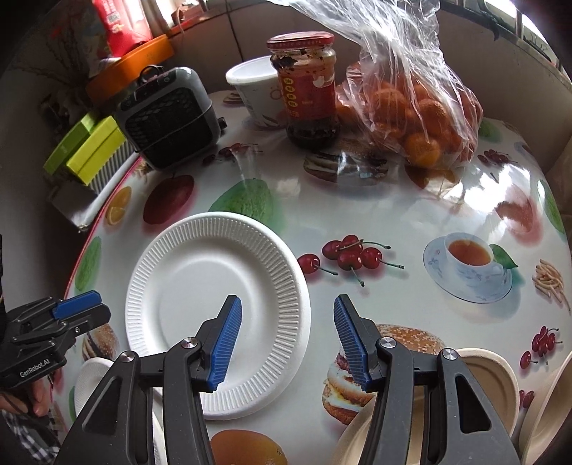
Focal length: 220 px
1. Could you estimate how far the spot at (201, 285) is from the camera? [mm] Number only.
177
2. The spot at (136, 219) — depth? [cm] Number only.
25.0
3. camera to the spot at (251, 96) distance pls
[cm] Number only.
23.2
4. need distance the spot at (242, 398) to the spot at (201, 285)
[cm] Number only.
9.9
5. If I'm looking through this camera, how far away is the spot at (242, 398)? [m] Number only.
0.126
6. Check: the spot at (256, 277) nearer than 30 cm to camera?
Yes
